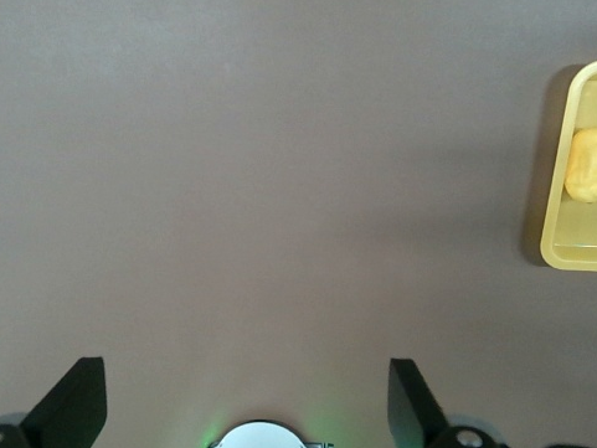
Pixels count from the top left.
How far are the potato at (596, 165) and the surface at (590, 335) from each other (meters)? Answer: Estimated: 0.250 m.
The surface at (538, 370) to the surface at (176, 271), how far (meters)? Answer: They're about 0.530 m apart.
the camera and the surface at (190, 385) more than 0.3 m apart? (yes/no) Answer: yes
